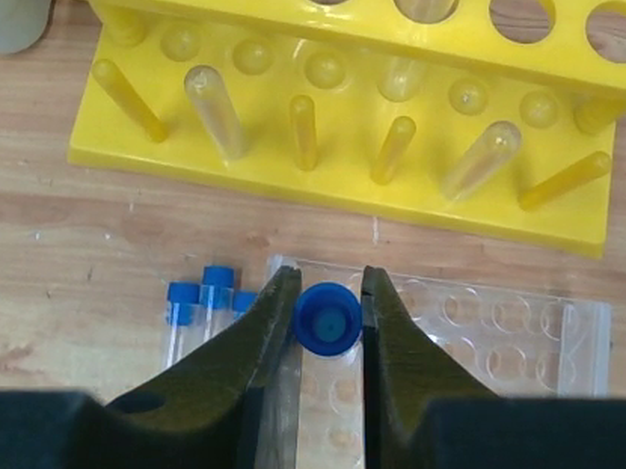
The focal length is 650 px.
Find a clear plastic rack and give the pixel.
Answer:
(513, 332)

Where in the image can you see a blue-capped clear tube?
(328, 321)

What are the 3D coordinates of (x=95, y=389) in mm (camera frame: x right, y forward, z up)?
(-87, 273, -63)

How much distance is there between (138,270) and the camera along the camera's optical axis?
0.28 meters

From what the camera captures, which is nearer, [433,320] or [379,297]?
[379,297]

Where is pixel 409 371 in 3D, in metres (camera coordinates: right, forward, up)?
(0.013, 0.087, -0.018)

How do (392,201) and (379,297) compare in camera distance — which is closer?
(379,297)

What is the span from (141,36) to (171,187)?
66mm

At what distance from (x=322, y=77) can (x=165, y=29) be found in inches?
2.81

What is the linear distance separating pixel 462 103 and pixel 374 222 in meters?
0.06

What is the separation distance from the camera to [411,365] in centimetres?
9.0

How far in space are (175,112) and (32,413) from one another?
0.827ft

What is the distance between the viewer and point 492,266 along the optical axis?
279 mm

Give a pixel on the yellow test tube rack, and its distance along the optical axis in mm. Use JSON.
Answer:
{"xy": [361, 70], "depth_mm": 279}

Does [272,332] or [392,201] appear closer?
[272,332]

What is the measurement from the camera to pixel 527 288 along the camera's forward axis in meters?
0.28

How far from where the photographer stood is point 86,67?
0.29 metres

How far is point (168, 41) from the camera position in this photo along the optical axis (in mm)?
281

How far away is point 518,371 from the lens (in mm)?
271

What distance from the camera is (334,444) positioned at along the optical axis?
0.881 ft
